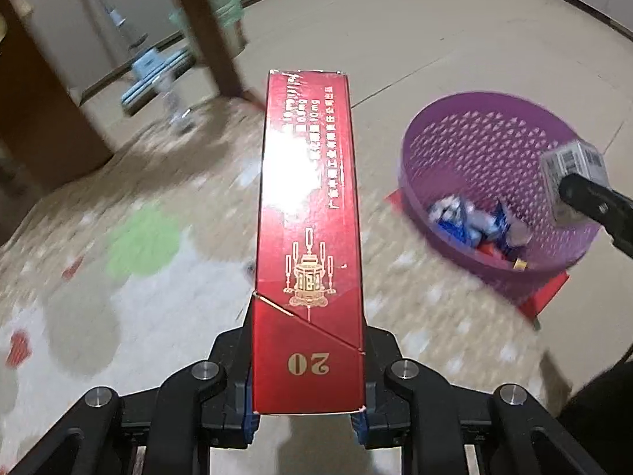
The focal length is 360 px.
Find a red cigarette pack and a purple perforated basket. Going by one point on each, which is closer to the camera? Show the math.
Red cigarette pack: pixel (309, 275), depth ≈ 7.4 cm
Purple perforated basket: pixel (476, 144), depth ≈ 39.9 cm
Compare the depths: 7.4 < 39.9
Answer: red cigarette pack
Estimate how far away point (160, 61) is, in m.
1.166
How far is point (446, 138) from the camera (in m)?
0.393
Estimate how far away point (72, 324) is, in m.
0.264
